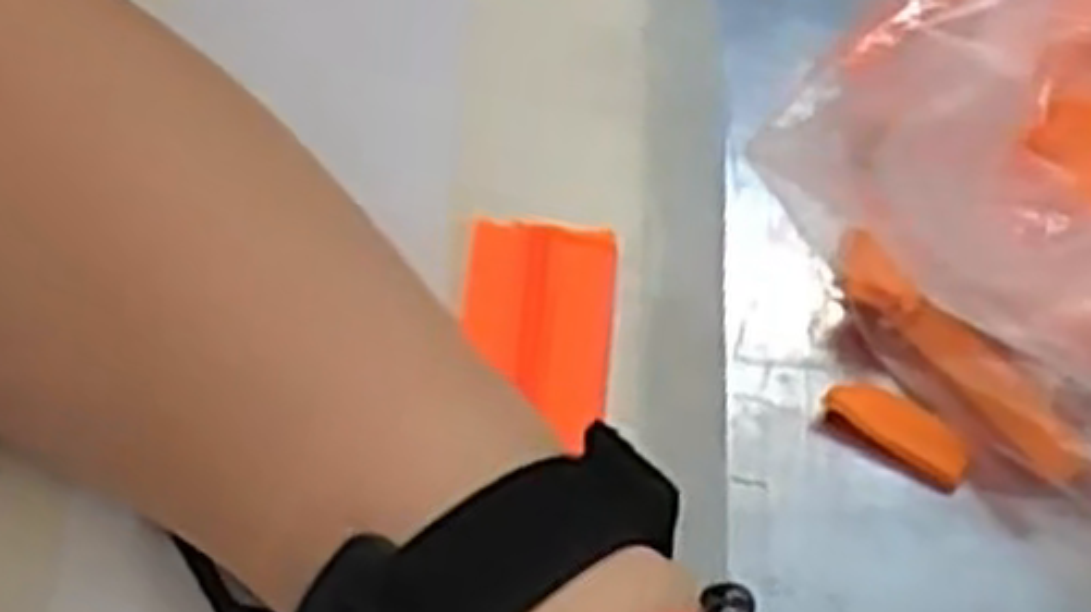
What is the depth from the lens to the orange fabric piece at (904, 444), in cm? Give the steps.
Edges: (825, 392), (967, 471)
True size across the view ≈ 3.6 cm
Size in the image = √((967 − 825)² + (471 − 392)²) = 162 px
Focal length ≈ 1640 px
Depth = focal length × true size ÷ size in the image = 1640 × 3.6 ÷ 162 = 36.4 cm
